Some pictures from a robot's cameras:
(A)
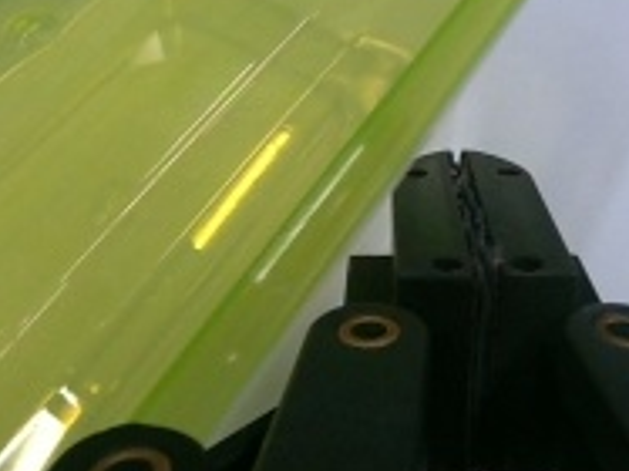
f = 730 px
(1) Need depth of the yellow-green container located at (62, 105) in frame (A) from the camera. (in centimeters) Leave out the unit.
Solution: 15.8
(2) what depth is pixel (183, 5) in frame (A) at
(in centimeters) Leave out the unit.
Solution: 17.2
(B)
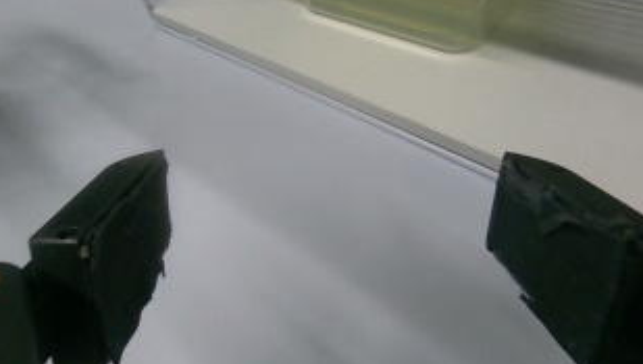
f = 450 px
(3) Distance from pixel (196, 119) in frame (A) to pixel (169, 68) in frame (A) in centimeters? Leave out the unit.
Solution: 1.6
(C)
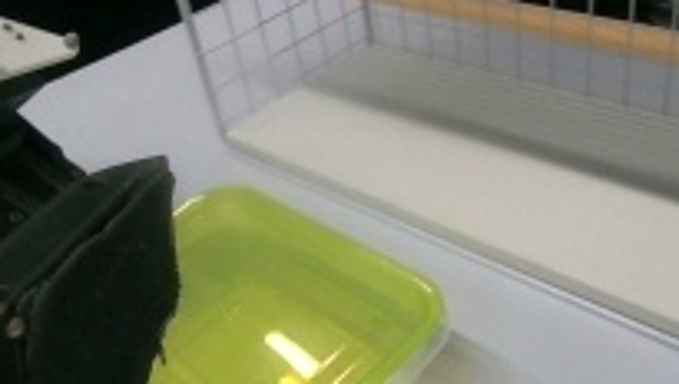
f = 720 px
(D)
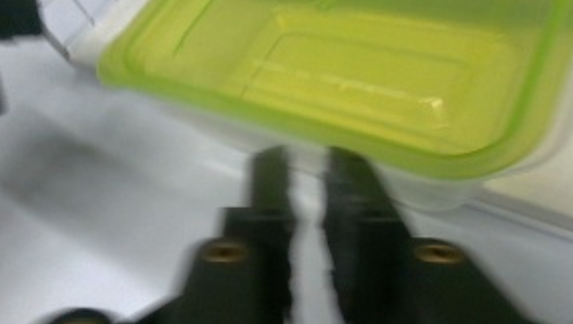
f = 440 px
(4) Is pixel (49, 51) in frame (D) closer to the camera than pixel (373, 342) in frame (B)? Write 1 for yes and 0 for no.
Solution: 0
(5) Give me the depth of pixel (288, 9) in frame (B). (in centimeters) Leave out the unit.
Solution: 31.7
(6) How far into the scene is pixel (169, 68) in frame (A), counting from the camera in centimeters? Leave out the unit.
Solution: 16.2
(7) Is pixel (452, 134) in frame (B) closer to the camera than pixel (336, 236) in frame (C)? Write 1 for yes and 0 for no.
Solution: 1
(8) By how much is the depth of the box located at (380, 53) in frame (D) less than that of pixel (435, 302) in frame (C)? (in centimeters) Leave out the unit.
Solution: 8.0
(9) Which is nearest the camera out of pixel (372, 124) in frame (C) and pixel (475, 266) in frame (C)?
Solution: pixel (475, 266) in frame (C)
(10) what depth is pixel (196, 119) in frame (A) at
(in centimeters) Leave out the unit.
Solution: 15.5
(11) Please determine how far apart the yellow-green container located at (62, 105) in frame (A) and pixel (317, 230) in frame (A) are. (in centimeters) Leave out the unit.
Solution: 6.3
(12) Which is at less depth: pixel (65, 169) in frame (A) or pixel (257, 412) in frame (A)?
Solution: pixel (257, 412) in frame (A)
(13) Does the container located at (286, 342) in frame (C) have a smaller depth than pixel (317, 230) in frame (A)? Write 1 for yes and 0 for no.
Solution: 0
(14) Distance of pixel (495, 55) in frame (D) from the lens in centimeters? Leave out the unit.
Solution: 18.2
